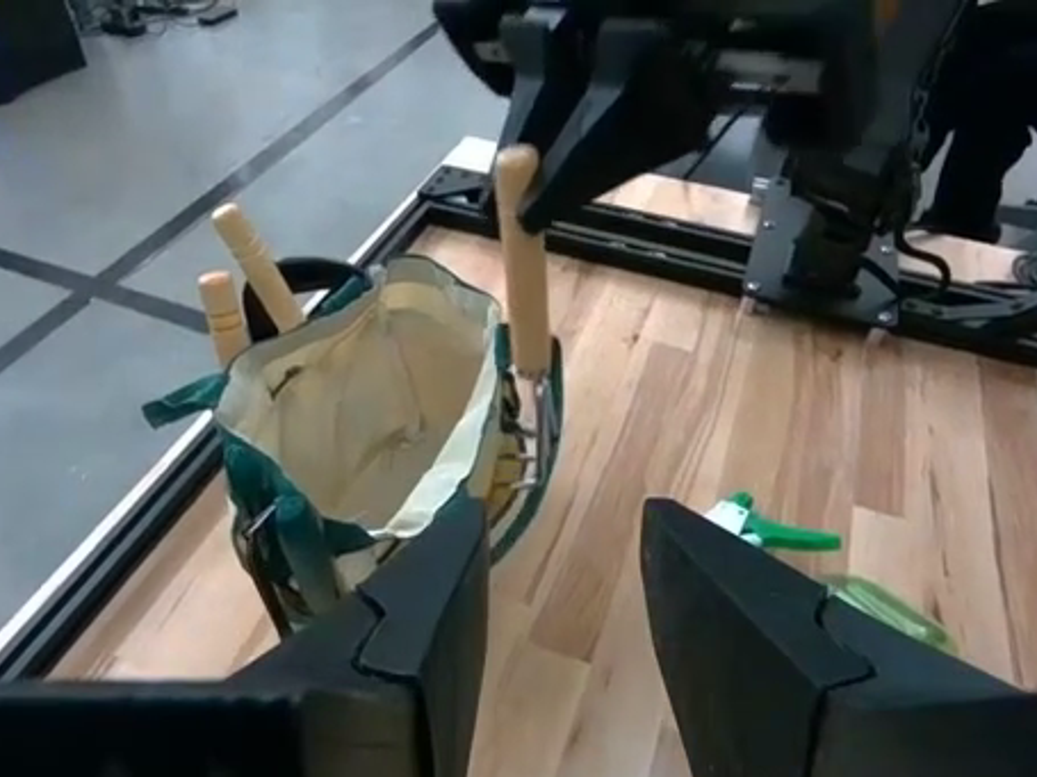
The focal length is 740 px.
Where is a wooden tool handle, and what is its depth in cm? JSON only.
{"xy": [215, 283], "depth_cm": 37.1}
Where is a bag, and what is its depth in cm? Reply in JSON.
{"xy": [368, 402], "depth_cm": 47.9}
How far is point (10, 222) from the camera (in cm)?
230.3
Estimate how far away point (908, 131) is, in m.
0.517
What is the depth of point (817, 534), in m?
0.442
